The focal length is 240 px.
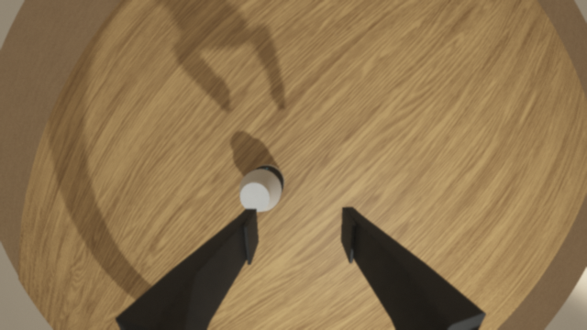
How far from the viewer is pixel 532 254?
1.082 feet

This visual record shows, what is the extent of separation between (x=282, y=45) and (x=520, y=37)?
0.516 m

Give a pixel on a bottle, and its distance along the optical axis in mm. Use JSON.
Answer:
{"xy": [261, 188], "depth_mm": 229}

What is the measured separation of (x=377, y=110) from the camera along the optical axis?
313 mm

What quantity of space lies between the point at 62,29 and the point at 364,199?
2.788m

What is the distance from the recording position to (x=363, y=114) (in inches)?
12.37

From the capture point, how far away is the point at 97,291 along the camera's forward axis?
36.7 centimetres

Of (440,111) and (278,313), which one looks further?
(278,313)

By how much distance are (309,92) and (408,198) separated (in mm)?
214

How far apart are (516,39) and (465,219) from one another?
39.9 cm

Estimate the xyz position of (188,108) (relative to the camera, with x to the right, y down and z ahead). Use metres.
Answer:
(-0.156, -0.084, 0.320)

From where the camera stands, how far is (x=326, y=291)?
343mm

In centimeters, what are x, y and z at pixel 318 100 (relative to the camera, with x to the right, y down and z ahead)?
(3.5, -8.9, 31.4)

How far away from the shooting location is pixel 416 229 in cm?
32.9

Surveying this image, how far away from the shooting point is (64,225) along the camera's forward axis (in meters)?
0.353

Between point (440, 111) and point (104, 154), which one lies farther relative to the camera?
point (104, 154)

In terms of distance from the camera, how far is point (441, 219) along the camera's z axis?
32.6 cm

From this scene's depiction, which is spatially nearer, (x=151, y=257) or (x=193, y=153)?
(x=193, y=153)
